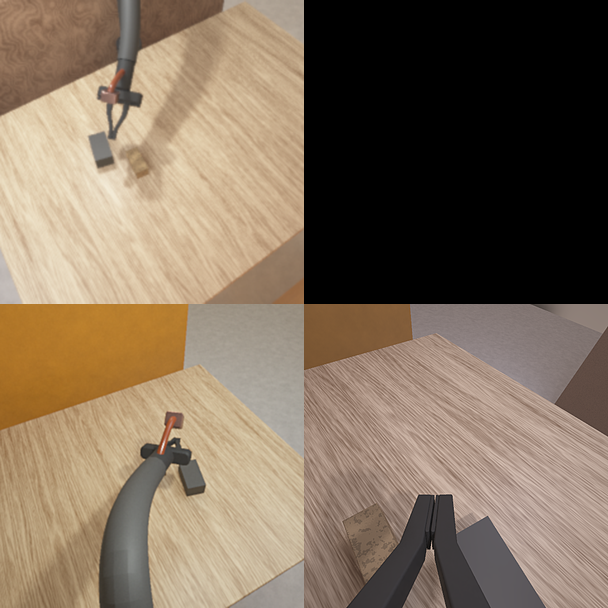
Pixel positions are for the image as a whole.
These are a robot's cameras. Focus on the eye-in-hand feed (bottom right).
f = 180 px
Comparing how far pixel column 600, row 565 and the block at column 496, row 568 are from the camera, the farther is pixel column 600, row 565.
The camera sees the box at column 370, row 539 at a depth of 17cm.
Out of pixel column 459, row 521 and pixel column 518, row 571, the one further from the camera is pixel column 459, row 521.
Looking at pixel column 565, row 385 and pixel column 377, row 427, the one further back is pixel column 565, row 385.
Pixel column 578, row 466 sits 29cm from the camera.
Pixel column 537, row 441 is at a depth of 31cm.
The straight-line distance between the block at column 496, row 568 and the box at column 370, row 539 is 12cm.
